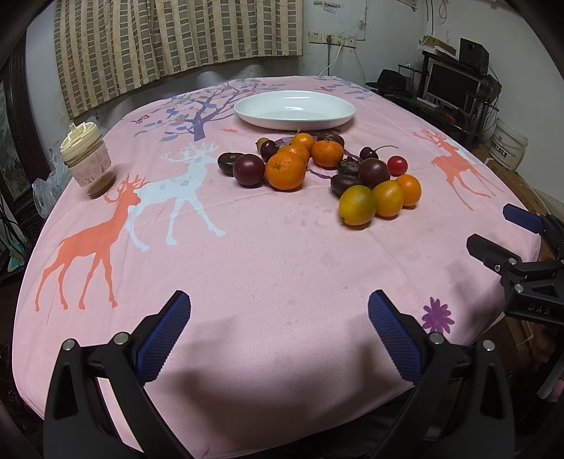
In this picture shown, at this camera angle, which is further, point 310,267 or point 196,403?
point 310,267

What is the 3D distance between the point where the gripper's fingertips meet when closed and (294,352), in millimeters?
46

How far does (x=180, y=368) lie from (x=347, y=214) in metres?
0.19

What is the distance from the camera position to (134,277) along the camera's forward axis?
17.6 centimetres

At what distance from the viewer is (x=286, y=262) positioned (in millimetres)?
184

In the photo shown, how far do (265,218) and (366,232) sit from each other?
0.10m

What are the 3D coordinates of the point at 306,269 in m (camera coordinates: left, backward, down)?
(-0.022, -0.177, 0.031)

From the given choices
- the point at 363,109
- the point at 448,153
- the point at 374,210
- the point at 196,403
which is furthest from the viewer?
the point at 363,109

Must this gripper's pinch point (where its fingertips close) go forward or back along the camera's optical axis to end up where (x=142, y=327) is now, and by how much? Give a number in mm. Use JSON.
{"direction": "back", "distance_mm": 60}

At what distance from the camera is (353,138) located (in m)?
0.35

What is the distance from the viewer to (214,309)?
15.6 centimetres

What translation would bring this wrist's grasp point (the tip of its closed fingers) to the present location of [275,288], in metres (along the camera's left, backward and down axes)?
(0.003, -0.036, 0.009)

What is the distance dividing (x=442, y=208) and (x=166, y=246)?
0.33 meters

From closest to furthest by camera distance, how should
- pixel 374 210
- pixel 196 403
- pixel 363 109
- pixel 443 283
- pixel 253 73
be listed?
pixel 196 403 < pixel 443 283 < pixel 374 210 < pixel 363 109 < pixel 253 73

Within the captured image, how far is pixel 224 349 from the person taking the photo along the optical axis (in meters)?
0.13

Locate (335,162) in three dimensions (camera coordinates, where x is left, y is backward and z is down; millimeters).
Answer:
(-76, -272, -93)

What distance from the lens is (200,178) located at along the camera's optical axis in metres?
0.28

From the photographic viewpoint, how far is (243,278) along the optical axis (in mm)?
175

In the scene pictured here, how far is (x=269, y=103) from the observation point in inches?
18.37

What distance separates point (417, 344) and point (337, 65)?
1.55 metres

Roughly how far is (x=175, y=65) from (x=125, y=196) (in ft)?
3.08

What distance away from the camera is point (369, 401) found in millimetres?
98

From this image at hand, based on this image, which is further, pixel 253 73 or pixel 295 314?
pixel 253 73

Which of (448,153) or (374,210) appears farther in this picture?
(448,153)

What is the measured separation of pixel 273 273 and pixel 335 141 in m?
0.23

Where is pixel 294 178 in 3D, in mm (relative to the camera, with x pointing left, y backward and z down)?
(-17, -233, -59)

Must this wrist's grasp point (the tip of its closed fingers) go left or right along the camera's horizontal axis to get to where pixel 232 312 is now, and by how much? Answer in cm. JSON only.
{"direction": "left", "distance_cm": 3.5}
